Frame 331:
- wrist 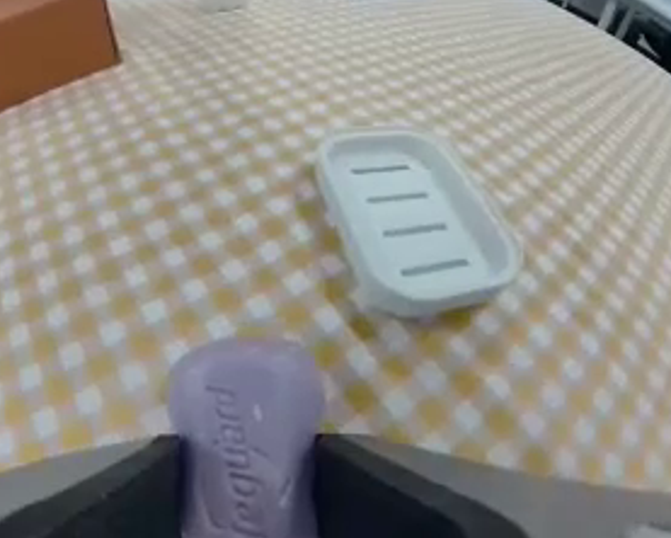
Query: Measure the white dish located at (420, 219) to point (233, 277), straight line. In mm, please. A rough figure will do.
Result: 103
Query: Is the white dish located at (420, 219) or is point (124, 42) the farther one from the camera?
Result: point (124, 42)
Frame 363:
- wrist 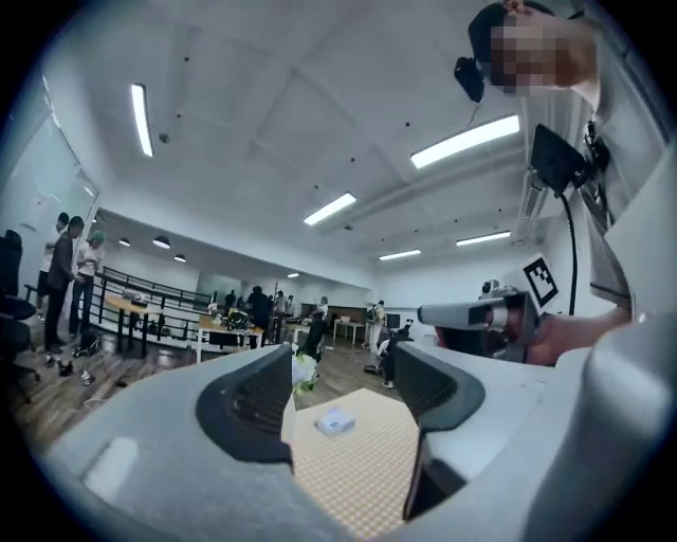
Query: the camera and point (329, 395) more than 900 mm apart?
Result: Yep
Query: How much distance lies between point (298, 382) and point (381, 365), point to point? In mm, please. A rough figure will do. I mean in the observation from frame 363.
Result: 3490
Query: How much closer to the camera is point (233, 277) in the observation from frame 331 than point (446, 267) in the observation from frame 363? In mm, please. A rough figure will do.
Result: 4490
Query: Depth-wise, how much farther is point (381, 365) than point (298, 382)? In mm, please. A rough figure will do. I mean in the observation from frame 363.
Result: 2785
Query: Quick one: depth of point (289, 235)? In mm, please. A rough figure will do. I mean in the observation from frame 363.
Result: 4142
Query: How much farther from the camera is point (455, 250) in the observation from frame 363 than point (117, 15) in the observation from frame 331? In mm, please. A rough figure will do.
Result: 4078
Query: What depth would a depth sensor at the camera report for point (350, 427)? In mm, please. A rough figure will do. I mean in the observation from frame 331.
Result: 135
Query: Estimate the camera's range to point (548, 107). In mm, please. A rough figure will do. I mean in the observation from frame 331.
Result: 319
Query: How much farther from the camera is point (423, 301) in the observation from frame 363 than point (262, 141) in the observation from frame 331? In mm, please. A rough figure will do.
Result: 4813
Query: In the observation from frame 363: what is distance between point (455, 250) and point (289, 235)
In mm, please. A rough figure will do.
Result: 5004
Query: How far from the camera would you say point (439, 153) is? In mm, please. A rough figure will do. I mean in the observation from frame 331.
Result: 215
